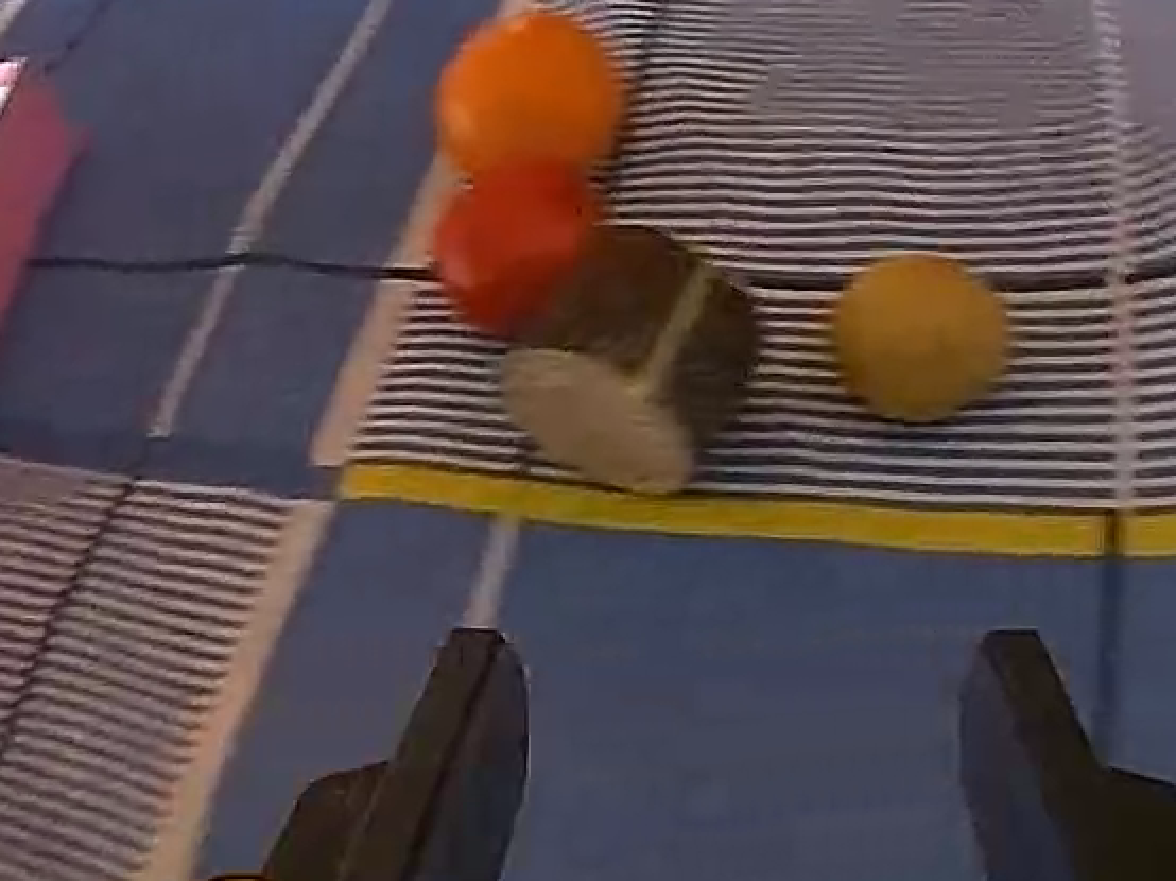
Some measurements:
Input: From the camera's view, which side of the red tomato at (x=514, y=226) should you push, left or right, to slide it toward the small yellow fruit at (x=915, y=332)?
Output: left
Input: To switch this shot from landscape to portrait, suppose you rotate it a quarter turn to the left, counterclockwise. Would the small yellow fruit at (x=915, y=332) then sit below or above the red tomato at (x=514, y=226)?
Output: above
Input: If this image were a map with north pointing up, which of the small yellow fruit at (x=915, y=332) or the orange fruit at (x=527, y=92) would lie further north?
Output: the orange fruit
